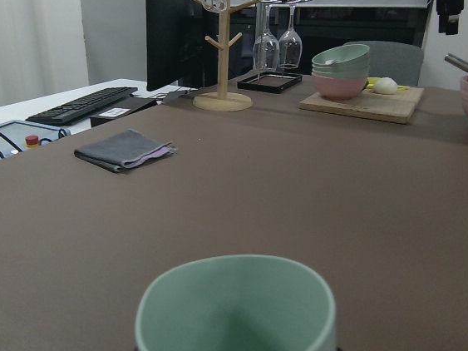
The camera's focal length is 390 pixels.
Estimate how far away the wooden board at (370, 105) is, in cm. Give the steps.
Physical span ≈ 26.9 cm
Edges: (299, 105), (416, 105)
Span in pixels = 416 - 299 = 117 px
Distance = focal length · physical span / span in pixels = 390 · 26.9 / 117 = 89.7 cm
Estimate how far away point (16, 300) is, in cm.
33.3
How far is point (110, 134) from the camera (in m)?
0.743
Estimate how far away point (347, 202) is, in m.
0.499
